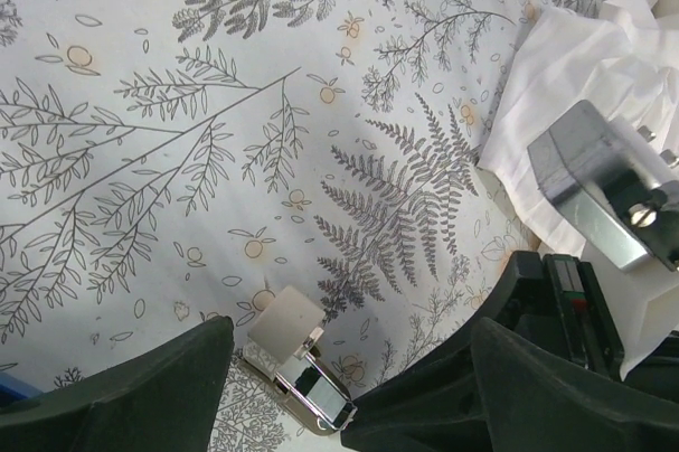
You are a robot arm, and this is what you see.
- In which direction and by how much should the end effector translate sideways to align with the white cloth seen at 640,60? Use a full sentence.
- The side offset from the fingertips to the white cloth seen at 640,60 works out to 21.1 centimetres to the right.
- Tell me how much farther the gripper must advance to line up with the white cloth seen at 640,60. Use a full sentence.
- The approach-axis offset between the TCP and the white cloth seen at 640,60 is 24.0 centimetres.
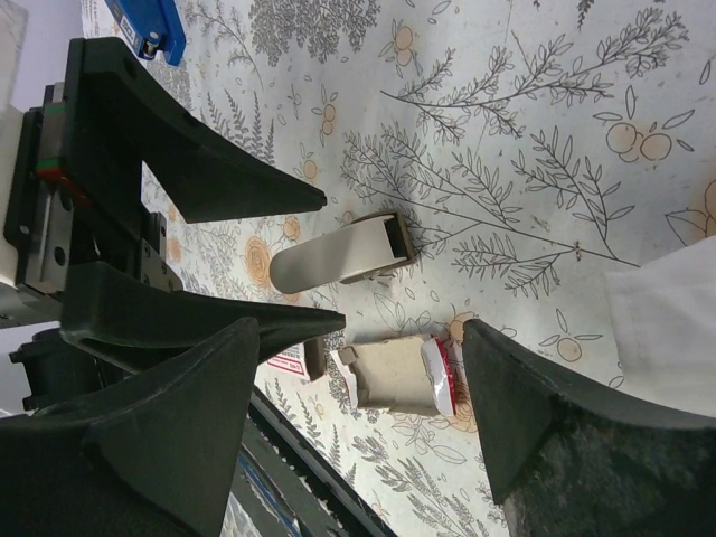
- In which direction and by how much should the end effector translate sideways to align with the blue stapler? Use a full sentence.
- The side offset from the fingertips to the blue stapler works out to 17.0 centimetres to the left.
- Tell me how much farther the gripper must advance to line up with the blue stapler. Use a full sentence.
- The approach-axis offset between the TCP and the blue stapler is 29.4 centimetres.
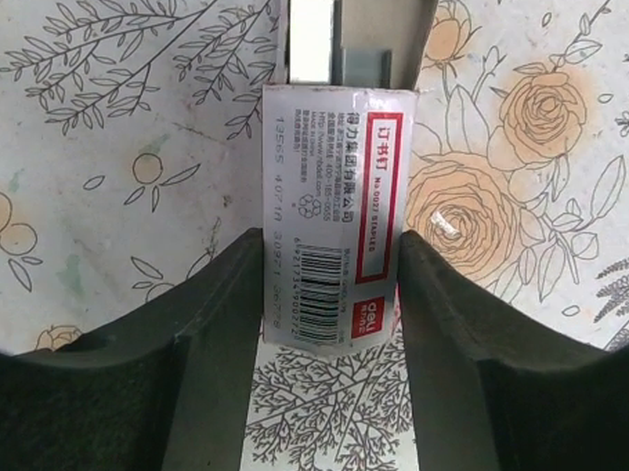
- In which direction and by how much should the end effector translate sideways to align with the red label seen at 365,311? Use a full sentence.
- The side offset from the fingertips to the red label seen at 365,311 works out to 0.9 centimetres to the right.
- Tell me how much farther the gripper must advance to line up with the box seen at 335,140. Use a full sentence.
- The approach-axis offset between the TCP and the box is 0.7 centimetres.
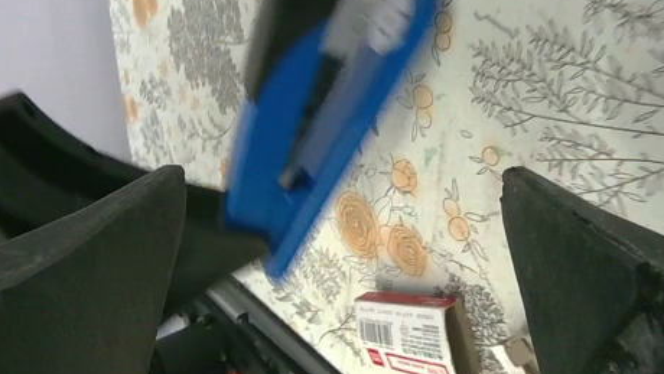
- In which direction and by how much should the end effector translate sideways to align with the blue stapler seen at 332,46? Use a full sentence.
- The side offset from the fingertips to the blue stapler seen at 332,46 works out to 0.5 centimetres to the left.
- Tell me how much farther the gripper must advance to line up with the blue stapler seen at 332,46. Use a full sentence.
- The approach-axis offset between the TCP and the blue stapler seen at 332,46 is 8.6 centimetres.
